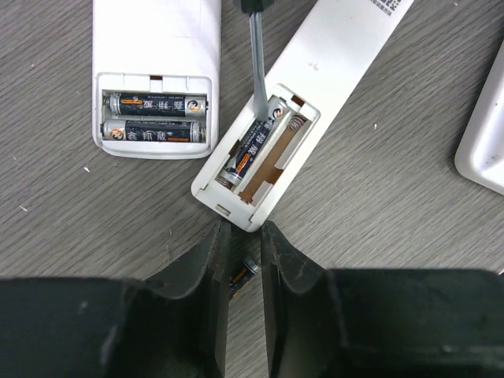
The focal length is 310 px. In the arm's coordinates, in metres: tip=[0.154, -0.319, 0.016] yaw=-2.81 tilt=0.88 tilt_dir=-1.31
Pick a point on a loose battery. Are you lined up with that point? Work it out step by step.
Loose battery: at (242, 272)
Where the gripper would land if lowered vertically: (245, 228)
Error right in the picture ≈ -0.001 m
Error up in the picture ≈ -0.023 m
Picture right, in the arm's axes = (cos(yaw), sin(yaw)) = (cos(-2.81), sin(-2.81)) = (-0.946, -0.326)
Picture up, in the arm's axes = (-sin(yaw), cos(yaw)) = (0.326, -0.946)
Move = error right × picture right + error up × picture up = -0.001 × (-0.946, -0.326) + (-0.023) × (0.326, -0.946) = (-0.007, 0.022) m
Goal = tip + move = (0.154, -0.319) + (-0.007, 0.022) = (0.147, -0.297) m
Distance to move = √((-0.007)² + 0.022²) = 0.023 m
Lined up (within 0.02 m)? 0.023 ≥ 0.02, so no
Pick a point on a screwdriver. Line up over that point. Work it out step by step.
Screwdriver: at (257, 55)
Where the gripper would land if lowered vertically: (245, 228)
Error right in the picture ≈ 0.002 m
Error up in the picture ≈ 0.068 m
Picture right, in the arm's axes = (cos(yaw), sin(yaw)) = (cos(-2.81), sin(-2.81)) = (-0.946, -0.326)
Picture up, in the arm's axes = (-sin(yaw), cos(yaw)) = (0.326, -0.946)
Move = error right × picture right + error up × picture up = 0.002 × (-0.946, -0.326) + 0.068 × (0.326, -0.946) = (0.020, -0.065) m
Goal = tip + move = (0.154, -0.319) + (0.020, -0.065) = (0.174, -0.384) m
Distance to move = √(0.020² + (-0.065)²) = 0.068 m
Lined up before the move (within 0.02 m)? 0.068 ≥ 0.02, so no
